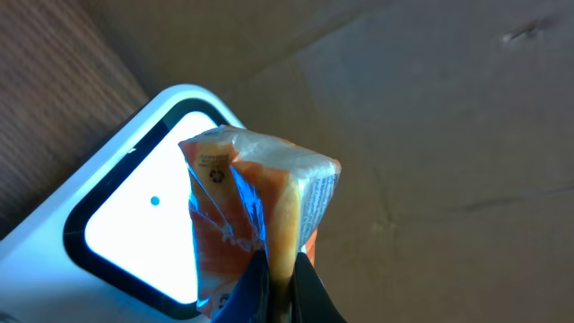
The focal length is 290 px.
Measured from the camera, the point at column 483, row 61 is 0.149 m away.
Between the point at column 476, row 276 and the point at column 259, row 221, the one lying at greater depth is the point at column 476, row 276.
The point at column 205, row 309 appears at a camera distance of 0.114 m.
